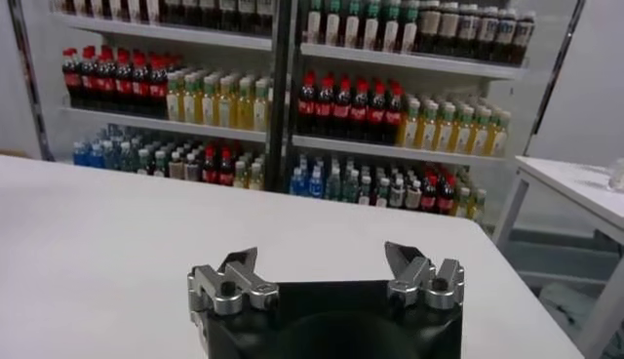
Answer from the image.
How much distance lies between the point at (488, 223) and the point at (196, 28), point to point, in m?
1.512 m
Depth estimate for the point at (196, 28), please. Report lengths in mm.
1272 mm
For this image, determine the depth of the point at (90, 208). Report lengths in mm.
526 mm
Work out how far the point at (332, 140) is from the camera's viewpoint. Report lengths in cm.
132.8 cm
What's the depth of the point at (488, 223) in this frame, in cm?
147.8 cm
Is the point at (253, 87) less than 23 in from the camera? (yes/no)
no
